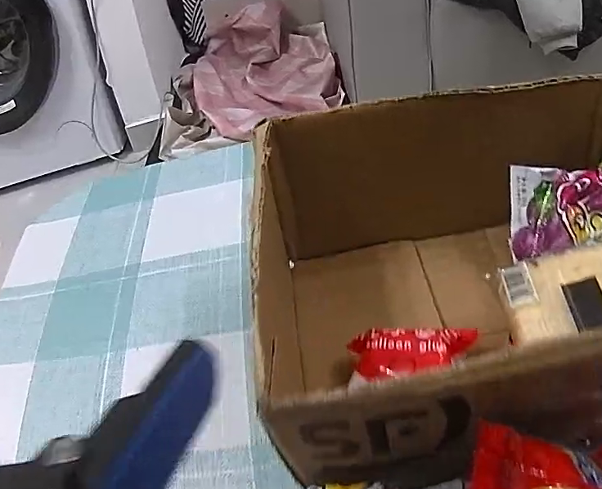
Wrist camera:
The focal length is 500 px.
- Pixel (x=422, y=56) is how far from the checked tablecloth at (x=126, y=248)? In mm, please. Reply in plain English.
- Close to 1140 mm.
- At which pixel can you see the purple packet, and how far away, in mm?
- (x=580, y=204), 271 mm
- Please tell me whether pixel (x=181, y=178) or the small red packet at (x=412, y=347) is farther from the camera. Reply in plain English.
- It's pixel (x=181, y=178).
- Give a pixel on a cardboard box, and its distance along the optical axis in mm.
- (x=429, y=216), 348 mm
